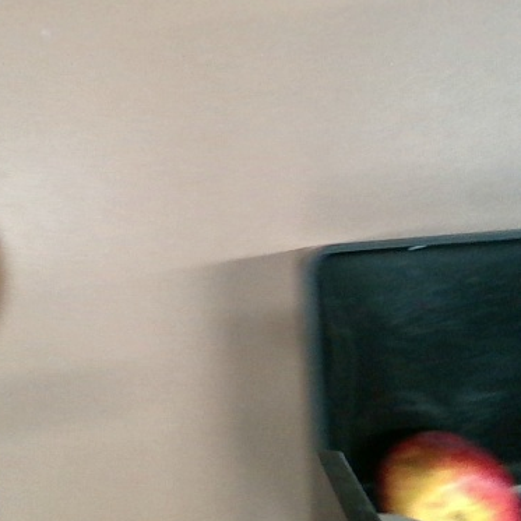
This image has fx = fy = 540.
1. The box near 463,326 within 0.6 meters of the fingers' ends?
yes
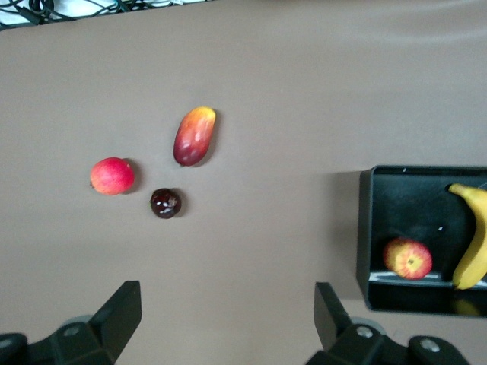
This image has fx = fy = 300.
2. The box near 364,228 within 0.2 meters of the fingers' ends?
no
